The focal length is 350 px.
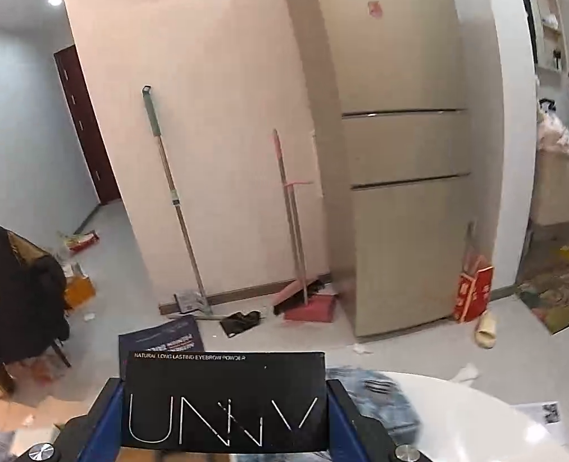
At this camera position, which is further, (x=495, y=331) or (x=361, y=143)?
(x=495, y=331)

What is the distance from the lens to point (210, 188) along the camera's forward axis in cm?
156.6

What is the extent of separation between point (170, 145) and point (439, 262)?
1257 mm

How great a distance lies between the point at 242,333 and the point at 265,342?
137 mm

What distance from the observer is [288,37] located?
136.1 cm

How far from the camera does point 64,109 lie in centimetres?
336.2

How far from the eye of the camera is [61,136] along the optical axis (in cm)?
320.1

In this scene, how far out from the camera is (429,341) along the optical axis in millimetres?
1406

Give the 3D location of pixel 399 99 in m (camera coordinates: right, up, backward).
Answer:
(0.393, 0.444, -1.053)

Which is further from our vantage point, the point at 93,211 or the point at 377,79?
the point at 93,211

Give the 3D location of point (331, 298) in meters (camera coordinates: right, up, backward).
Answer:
(0.237, -0.324, -1.676)

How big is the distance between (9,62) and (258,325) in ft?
10.820

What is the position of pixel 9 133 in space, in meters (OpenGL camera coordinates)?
(-2.279, 0.993, -2.221)

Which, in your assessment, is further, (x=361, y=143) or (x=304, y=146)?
(x=304, y=146)

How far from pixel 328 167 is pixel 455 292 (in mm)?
797

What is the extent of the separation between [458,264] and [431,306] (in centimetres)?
23.2

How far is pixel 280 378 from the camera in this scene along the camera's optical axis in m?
0.100

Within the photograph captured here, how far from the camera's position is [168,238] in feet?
5.334

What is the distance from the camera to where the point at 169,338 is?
5.192 ft

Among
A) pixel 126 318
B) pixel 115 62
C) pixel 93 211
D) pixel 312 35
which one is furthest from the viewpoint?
pixel 93 211

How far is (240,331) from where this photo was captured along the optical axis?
159.6cm

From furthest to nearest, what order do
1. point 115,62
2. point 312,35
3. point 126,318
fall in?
point 126,318, point 115,62, point 312,35

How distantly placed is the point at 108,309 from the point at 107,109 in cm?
122.5
